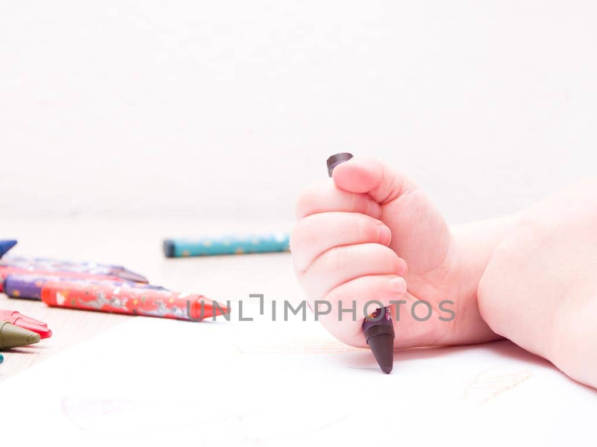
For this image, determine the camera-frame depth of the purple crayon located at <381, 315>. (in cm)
36.4
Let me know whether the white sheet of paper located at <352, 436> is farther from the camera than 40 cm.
no
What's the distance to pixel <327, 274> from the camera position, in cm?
36.2
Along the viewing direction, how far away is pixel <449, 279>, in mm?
391
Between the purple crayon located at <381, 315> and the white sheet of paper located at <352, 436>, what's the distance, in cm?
7.6
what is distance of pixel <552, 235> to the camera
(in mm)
361
